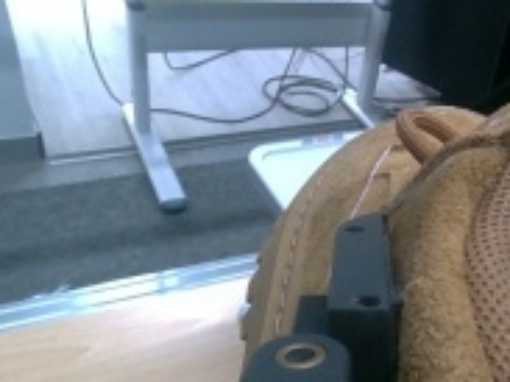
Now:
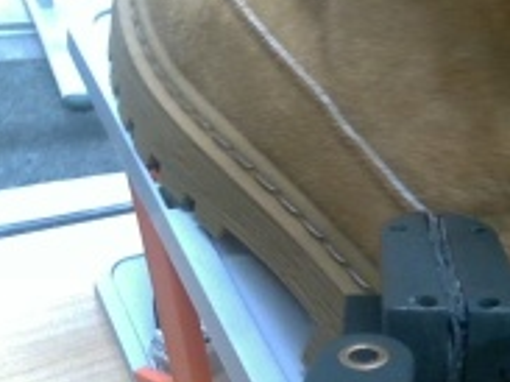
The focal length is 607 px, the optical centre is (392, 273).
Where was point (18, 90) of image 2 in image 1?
[124, 200]
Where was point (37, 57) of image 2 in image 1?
[139, 172]
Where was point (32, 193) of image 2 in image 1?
[138, 282]
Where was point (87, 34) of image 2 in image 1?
[262, 164]
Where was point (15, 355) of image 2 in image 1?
[198, 359]
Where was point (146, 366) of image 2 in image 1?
hidden
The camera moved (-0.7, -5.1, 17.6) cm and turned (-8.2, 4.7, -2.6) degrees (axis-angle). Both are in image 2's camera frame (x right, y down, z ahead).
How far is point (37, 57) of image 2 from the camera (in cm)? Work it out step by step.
Match in image 1: (139, 172)
Lens distortion: small
Without the rotation = (139, 172) rotated by (8.2, -4.7, 2.6) degrees = (75, 60)
Shift in x = 75 − 37 = 38 px
Pixels from centre = 75 − 392 = -317 px
Depth = (focal length × move right − pixels from centre × move ahead) ÷ shift = (607 × (-0.7) − (-317) × 17.6) ÷ 38 = (-424.9 − (-5579.2)) ÷ 38 = 5154.3 ÷ 38 = 135.6 cm
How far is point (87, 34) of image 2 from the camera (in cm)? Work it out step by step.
Match in image 1: (262, 164)
Lens distortion: small
Without the rotation = (262, 164) rotated by (8.2, -4.7, 2.6) degrees = (210, 60)
Shift in x = 210 − 87 = 123 px
Pixels from centre = 210 − 392 = -182 px
Depth = (focal length × move right − pixels from centre × move ahead) ÷ shift = (607 × (-0.7) − (-182) × 17.6) ÷ 123 = (-424.9 − (-3203.2)) ÷ 123 = 2778.3 ÷ 123 = 22.6 cm
